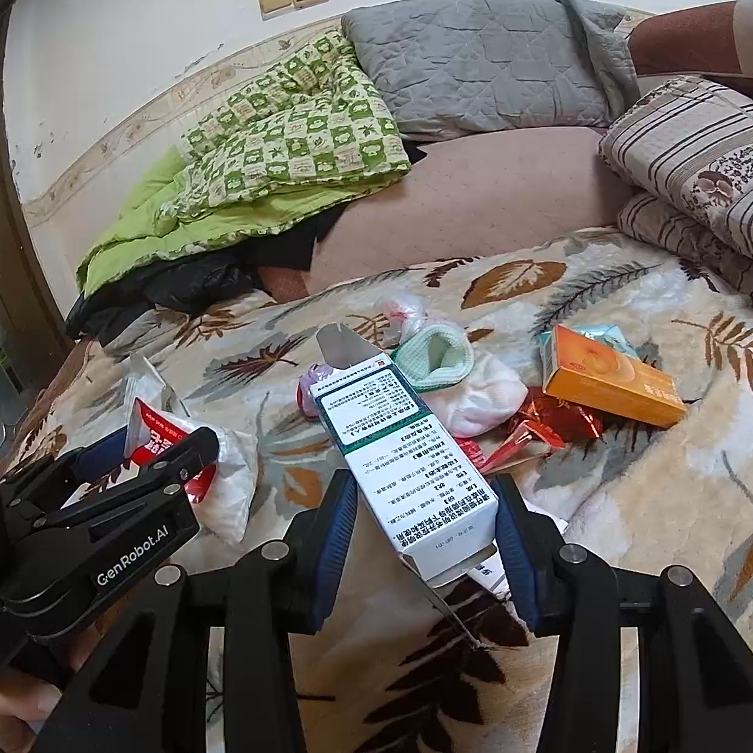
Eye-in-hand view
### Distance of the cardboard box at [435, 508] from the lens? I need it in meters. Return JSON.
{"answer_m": 0.10}

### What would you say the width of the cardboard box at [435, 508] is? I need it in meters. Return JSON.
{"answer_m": 0.03}

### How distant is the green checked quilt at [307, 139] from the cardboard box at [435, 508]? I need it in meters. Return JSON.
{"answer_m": 0.62}

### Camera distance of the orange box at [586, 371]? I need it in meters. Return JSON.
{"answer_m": 0.20}

